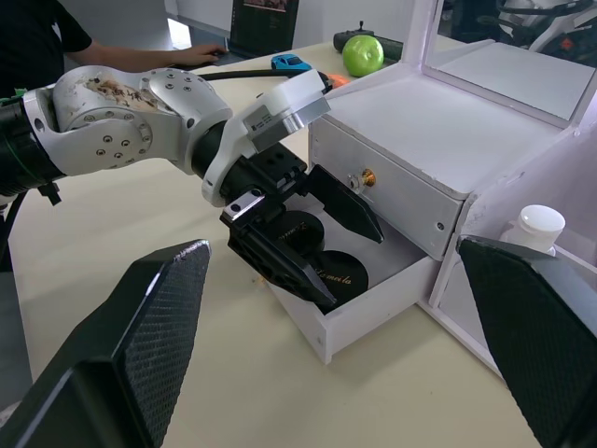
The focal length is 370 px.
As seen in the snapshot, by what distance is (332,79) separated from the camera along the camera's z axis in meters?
0.57

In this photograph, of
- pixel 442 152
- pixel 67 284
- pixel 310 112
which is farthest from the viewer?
pixel 67 284

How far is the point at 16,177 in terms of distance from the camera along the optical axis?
0.754 feet

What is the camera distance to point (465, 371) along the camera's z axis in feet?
0.84

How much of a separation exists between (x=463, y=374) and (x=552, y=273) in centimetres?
22.0

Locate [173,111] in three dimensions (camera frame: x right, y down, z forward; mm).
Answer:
(-84, -73, 243)

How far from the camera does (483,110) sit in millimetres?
286

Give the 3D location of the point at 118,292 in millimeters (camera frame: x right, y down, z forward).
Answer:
(-34, 14, 69)

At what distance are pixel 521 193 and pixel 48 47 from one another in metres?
1.18

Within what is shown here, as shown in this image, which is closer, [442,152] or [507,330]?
[507,330]

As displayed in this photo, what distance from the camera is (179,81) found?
0.26m

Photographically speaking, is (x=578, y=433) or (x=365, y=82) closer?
(x=578, y=433)

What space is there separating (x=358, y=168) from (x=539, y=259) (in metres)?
0.21

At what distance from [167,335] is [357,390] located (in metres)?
0.21

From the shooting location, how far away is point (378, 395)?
0.24m

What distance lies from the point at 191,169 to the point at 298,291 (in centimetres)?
12.1

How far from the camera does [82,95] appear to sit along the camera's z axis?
22.3 cm

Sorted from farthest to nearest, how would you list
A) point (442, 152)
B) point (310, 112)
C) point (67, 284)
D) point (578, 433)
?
point (67, 284) > point (442, 152) > point (310, 112) > point (578, 433)

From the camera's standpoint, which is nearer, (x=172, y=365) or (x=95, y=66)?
(x=172, y=365)

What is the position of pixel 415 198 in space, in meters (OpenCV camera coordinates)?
(0.076, -0.014, 0.239)

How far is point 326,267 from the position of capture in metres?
0.28

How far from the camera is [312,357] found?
0.873 feet

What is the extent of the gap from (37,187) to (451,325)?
0.31 meters
